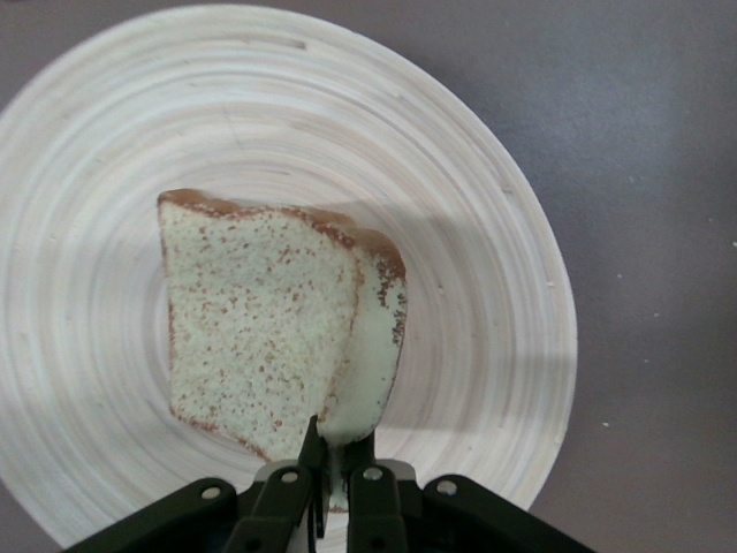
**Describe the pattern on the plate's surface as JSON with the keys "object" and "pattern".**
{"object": "plate", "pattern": "concentric rings"}

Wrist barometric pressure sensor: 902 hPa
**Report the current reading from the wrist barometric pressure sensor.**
The wrist barometric pressure sensor reads 902 hPa.

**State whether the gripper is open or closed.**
Nearly closed

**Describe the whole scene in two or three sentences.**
A round, pale plate sits on a plain grey-brown surface, with what looks like two overlapping slices of bread on it. A black gripper reaches in from the bottom edge, its fingertips at the lower edge of the bread. A few small light crumbs or specks are scattered on the surface to the right.

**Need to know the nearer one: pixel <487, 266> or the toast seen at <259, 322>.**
The toast seen at <259, 322>

